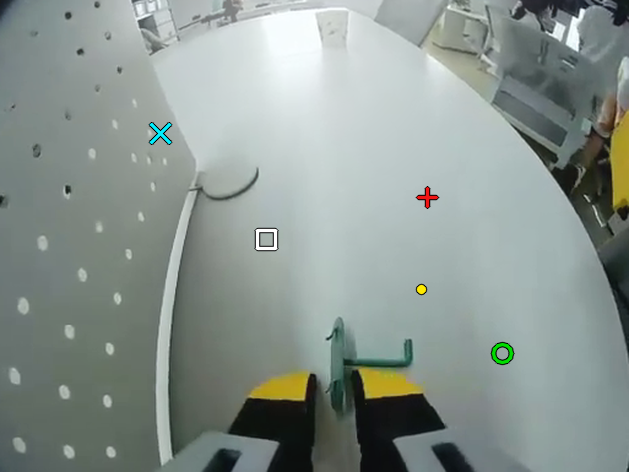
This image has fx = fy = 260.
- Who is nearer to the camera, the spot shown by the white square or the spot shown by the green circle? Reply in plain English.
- Closer: the spot shown by the green circle
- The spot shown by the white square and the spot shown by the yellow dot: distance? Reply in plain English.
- roughly 10.3 cm
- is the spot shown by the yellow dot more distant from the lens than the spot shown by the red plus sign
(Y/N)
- N.
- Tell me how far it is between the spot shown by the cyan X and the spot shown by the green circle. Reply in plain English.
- I'd say 26.3 cm.
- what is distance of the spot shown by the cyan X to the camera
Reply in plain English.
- 15.2 cm from the camera.
